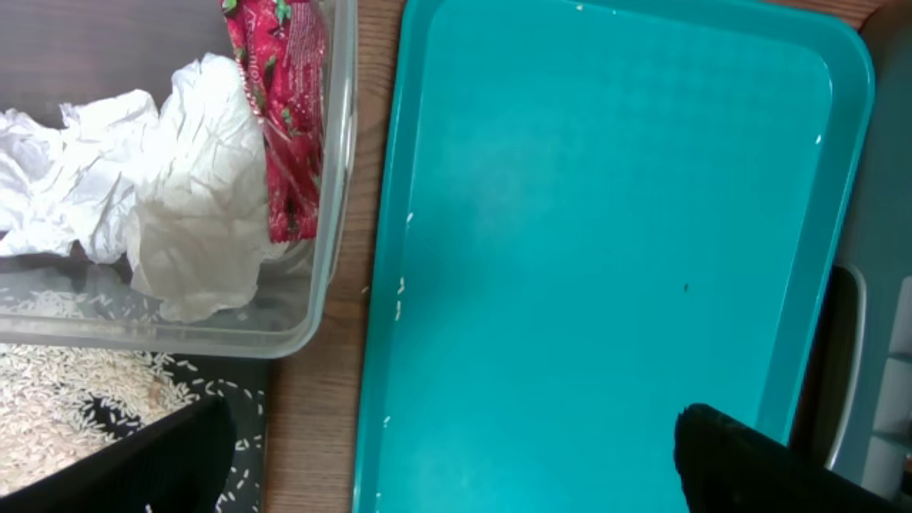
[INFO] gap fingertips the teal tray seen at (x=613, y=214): 0.237 metres
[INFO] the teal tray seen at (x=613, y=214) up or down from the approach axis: down
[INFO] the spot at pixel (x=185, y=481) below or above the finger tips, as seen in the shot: below
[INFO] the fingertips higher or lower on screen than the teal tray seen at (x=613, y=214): lower
